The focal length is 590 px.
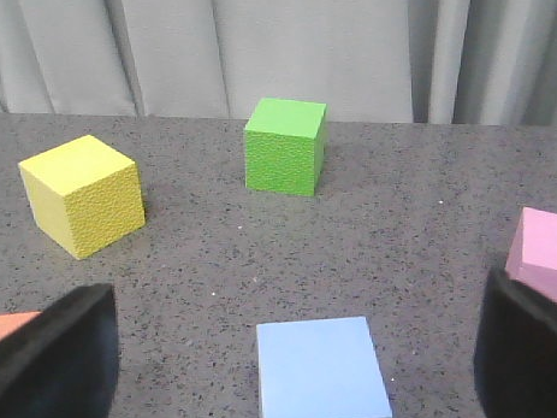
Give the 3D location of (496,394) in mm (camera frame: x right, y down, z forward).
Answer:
(36, 31, 99)

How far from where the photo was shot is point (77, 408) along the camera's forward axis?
9.0 cm

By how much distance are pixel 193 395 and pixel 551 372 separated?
29.8cm

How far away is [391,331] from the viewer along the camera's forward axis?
393 millimetres

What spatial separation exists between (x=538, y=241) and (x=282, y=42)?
0.33m

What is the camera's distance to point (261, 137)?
0.49m

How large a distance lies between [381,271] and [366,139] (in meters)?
0.20

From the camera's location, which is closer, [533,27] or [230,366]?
[230,366]

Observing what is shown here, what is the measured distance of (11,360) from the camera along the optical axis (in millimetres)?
76

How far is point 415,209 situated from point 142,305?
236 mm

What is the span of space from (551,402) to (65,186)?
0.39 metres

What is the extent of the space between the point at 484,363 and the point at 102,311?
0.213 ft

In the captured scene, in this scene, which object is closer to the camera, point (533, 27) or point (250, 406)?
point (250, 406)

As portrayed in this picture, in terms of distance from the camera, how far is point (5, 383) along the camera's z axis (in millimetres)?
73

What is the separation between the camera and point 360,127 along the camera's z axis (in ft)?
2.01

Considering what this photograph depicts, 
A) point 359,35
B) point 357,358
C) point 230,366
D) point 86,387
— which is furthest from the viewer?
point 359,35

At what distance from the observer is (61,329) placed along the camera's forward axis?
8.5 cm

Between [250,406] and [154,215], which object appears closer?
[250,406]

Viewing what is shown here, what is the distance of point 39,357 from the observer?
0.08 metres

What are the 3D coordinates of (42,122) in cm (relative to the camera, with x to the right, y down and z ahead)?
(-24.4, -9.0, 61.9)

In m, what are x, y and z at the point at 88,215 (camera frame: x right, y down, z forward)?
(-0.138, 0.004, 0.435)

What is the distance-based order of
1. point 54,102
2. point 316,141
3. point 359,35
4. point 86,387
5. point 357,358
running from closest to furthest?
point 86,387
point 357,358
point 316,141
point 359,35
point 54,102

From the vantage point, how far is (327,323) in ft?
1.05
